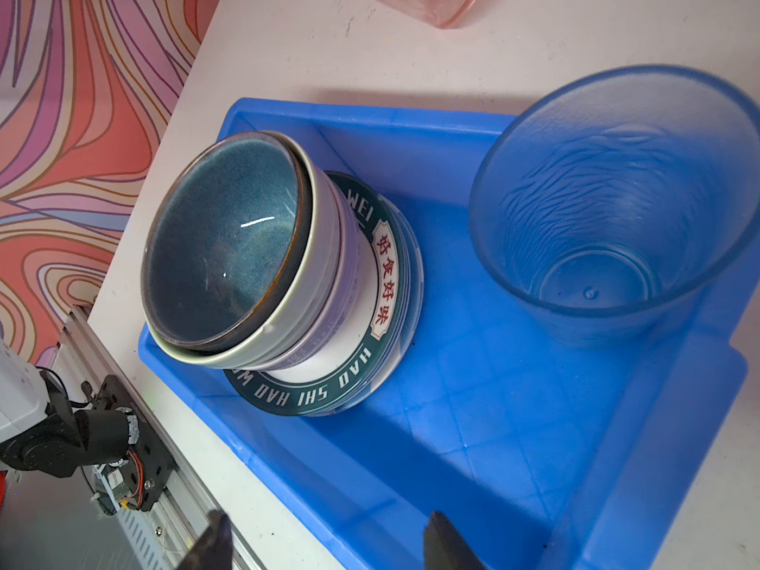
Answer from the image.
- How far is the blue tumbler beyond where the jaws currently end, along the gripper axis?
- 10.4 cm.
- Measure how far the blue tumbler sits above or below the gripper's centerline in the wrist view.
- Up by 8.1 cm.
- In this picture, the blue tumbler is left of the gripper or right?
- Right.
